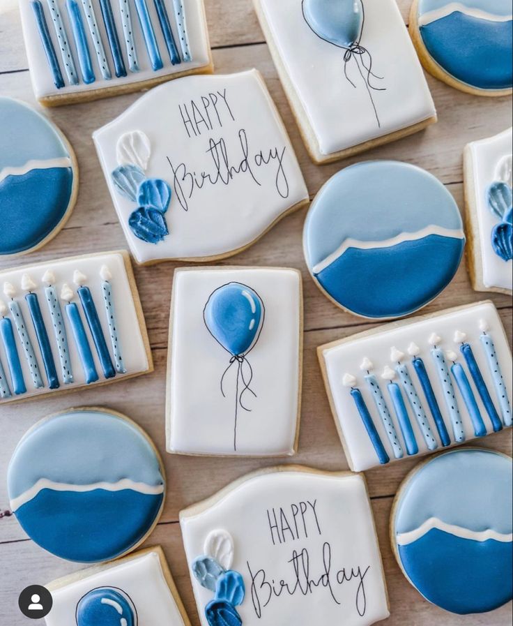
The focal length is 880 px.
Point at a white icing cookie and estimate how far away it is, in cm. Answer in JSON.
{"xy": [200, 168], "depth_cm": 39.2}
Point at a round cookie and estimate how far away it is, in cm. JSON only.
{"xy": [383, 239], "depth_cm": 39.6}
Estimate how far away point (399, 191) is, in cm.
39.8
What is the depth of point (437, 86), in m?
0.415
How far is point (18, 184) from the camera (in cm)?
38.6
